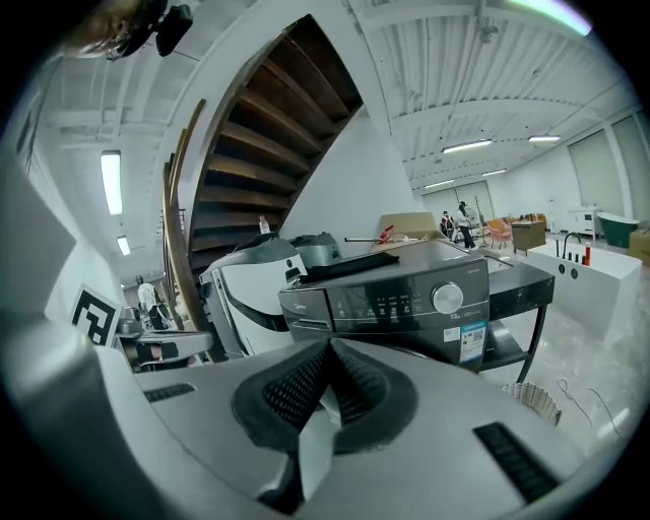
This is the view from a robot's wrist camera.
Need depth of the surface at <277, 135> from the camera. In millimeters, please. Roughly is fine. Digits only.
1222
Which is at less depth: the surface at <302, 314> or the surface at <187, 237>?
surface at <302, 314>
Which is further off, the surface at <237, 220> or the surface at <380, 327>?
surface at <237, 220>
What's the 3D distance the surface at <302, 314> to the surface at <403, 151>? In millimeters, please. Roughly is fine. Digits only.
4167
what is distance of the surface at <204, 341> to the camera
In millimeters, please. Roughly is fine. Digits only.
164
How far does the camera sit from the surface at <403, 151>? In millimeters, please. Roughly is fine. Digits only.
2952
